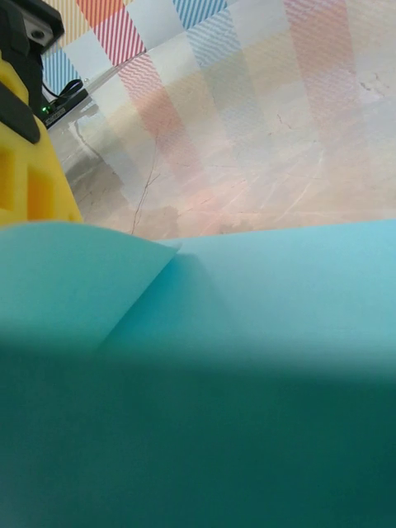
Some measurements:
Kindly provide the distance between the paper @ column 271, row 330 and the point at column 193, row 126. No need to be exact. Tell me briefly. 13 cm
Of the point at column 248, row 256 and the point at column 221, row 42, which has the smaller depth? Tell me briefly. The point at column 248, row 256.
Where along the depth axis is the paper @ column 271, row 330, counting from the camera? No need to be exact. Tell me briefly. It's about 5 cm away.
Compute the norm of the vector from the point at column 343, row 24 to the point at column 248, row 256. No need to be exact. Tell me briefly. The distance is about 17 cm.
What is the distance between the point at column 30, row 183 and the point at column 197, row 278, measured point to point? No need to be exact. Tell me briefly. About 4 cm, straight-line.
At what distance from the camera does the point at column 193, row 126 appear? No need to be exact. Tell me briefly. I'd say 15 cm.
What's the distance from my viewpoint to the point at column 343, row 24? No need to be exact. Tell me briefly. 16 cm or so.
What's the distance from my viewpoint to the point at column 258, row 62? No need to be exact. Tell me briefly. The depth is 18 cm.
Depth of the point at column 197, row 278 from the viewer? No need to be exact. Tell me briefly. It's roughly 7 cm from the lens.
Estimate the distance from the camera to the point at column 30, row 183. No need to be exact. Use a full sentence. The camera is 7 cm from the point at column 30, row 183.
